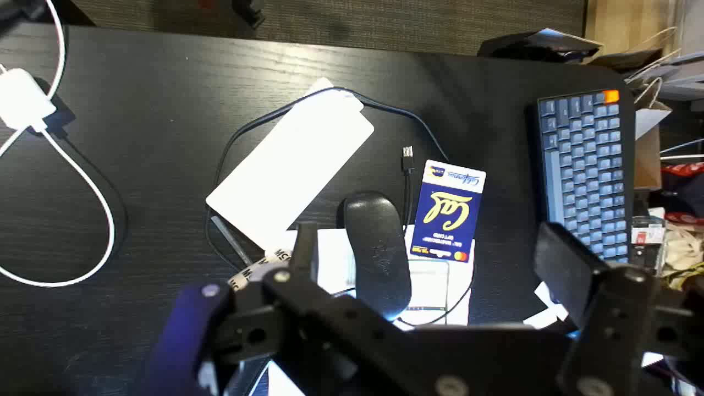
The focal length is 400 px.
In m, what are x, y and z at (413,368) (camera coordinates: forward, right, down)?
(0.073, 0.011, 0.031)

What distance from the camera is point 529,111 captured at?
576 millimetres

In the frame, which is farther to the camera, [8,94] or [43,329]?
[43,329]

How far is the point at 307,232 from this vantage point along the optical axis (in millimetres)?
146

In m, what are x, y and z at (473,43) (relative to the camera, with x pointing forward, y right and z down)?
(1.443, 0.428, -0.556)

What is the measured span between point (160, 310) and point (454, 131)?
438 millimetres

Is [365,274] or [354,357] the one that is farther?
[365,274]

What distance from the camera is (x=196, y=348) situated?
8.6cm

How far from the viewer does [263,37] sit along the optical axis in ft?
4.00

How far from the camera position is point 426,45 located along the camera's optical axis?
1.40 m

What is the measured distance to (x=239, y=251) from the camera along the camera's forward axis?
49.1cm

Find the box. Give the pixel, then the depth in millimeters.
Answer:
(291, 165), 500 millimeters

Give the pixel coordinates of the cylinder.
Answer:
(248, 273)

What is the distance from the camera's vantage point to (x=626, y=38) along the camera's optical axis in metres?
1.35

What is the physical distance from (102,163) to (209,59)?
0.17 meters

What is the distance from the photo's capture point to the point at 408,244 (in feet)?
1.78

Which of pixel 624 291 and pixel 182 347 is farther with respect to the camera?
pixel 624 291

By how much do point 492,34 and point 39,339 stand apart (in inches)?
59.96

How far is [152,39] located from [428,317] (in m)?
0.49
